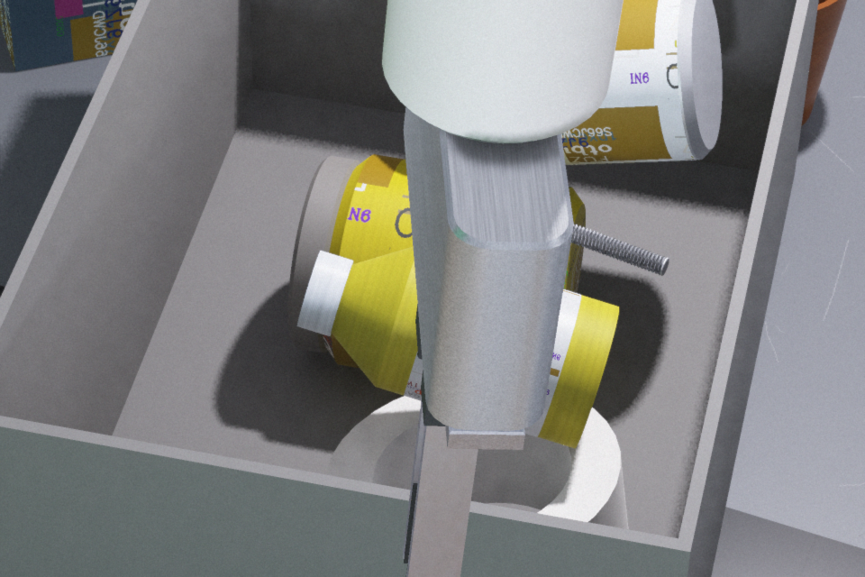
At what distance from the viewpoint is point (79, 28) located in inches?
56.53

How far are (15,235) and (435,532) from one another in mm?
594

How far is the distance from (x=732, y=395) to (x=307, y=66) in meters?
0.352

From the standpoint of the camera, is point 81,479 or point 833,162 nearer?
point 81,479

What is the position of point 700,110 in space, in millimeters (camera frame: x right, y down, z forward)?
(108, -72, 1235)

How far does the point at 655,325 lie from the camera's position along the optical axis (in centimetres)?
132.7

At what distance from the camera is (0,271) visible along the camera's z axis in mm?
1348

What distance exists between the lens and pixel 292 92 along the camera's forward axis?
4.687 feet

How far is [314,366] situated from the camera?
130.6 cm

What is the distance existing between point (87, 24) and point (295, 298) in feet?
0.803

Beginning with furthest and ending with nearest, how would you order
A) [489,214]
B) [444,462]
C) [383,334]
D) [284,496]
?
1. [383,334]
2. [284,496]
3. [444,462]
4. [489,214]

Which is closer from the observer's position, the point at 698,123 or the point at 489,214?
the point at 489,214

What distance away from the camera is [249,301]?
4.373ft

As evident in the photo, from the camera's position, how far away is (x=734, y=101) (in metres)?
1.373

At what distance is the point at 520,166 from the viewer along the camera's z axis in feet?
2.258

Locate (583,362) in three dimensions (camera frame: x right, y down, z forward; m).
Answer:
(0.056, 0.027, 1.129)

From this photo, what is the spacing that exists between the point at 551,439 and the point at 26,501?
20.2 centimetres

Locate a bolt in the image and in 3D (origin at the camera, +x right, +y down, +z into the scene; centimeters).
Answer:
(619, 250), at (7.5, -1.5, 122.2)
